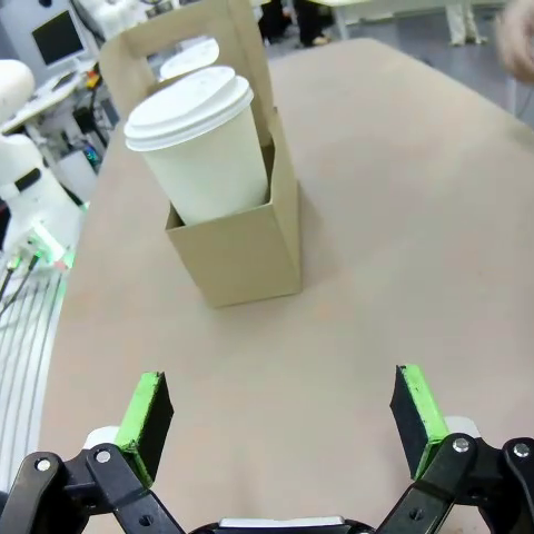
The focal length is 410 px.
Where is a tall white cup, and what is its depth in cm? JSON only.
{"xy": [194, 132], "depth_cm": 23.1}
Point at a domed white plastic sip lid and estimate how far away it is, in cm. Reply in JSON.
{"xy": [211, 95], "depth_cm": 22.9}
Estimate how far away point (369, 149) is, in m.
0.453
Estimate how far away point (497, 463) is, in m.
0.084
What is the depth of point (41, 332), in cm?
62.4
